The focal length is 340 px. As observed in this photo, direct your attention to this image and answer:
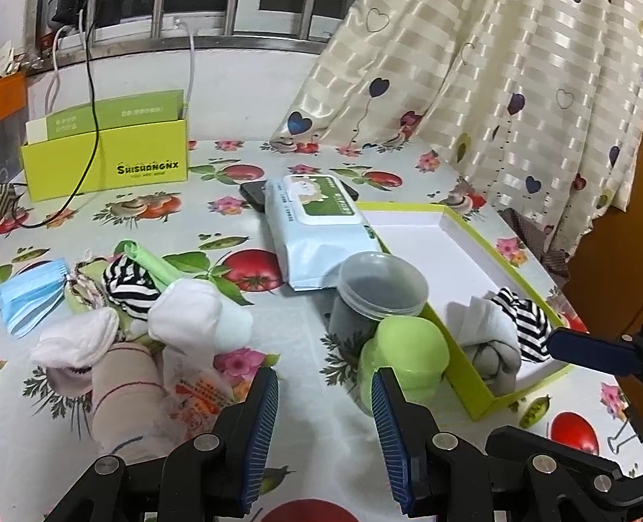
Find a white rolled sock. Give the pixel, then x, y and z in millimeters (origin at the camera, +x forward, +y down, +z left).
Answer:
(191, 316), at (204, 35, 84)

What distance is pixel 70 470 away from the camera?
140 millimetres

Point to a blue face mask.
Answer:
(28,297)

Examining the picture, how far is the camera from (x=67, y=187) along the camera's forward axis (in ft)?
1.300

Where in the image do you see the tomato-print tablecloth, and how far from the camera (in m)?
(312, 451), 0.193 m

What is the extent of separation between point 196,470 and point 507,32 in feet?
2.685

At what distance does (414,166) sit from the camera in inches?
24.43

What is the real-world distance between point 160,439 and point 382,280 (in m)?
0.188

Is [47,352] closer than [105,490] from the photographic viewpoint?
No

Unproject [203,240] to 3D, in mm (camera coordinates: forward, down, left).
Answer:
(356, -24, 128)

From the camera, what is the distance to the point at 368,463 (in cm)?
19.0

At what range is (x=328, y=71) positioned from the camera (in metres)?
0.570

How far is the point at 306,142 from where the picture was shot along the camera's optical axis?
26.06 inches

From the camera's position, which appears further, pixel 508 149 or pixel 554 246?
pixel 554 246

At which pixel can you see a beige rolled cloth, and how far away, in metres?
[125,390], 0.157 metres

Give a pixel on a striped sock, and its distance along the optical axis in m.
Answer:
(127,283), 0.211 m

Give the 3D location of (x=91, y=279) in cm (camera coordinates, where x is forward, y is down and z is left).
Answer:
(22.7, 1.0, 18.5)

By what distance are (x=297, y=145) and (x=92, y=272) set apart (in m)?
0.505

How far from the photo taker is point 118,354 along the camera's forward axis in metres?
0.174

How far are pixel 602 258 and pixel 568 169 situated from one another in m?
0.324

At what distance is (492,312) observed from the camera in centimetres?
25.3

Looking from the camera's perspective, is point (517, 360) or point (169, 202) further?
point (169, 202)
